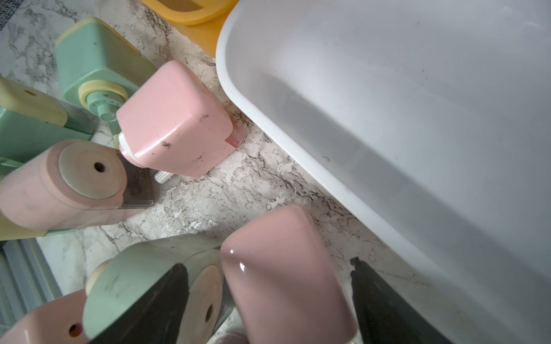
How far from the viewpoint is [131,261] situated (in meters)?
0.116

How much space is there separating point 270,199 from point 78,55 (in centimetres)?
20.6

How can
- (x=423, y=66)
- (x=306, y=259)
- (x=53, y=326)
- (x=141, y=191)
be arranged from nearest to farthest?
(x=306, y=259) → (x=53, y=326) → (x=423, y=66) → (x=141, y=191)

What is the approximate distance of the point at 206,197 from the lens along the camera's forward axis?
19.9cm

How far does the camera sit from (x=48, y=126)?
21.2cm

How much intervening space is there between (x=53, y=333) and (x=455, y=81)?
0.347 metres

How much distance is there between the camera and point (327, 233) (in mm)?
165

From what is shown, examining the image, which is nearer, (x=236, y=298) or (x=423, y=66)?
(x=236, y=298)

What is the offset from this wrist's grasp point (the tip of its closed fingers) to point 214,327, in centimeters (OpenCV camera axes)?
(-3.7, 5.0, 3.3)

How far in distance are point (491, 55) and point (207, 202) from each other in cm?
27.4

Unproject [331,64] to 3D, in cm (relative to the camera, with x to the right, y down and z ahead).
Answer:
(6.2, -9.4, 18.8)

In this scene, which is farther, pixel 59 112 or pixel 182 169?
pixel 59 112

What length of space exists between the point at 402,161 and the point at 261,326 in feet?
0.497

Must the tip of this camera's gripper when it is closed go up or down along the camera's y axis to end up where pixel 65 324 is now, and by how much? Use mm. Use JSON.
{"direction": "down", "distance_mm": 55}

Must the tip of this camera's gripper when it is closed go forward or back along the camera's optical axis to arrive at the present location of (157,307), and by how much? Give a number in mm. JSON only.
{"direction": "back", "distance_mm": 22}

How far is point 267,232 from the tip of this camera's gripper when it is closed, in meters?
0.020

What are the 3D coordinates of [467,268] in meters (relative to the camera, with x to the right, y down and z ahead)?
(0.143, 0.068, 0.137)

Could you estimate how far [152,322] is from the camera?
70mm

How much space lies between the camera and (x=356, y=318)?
95mm

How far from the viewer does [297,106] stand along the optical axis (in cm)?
18.9

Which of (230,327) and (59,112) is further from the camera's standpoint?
(59,112)

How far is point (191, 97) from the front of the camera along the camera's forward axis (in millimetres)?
130

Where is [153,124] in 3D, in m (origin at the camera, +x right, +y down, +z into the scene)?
(-0.079, -0.027, 0.134)

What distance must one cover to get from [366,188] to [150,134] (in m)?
0.171

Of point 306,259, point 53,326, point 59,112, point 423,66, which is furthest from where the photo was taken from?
point 59,112

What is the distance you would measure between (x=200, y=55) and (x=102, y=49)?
0.098 meters

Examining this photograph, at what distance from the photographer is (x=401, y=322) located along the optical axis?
2.43 inches
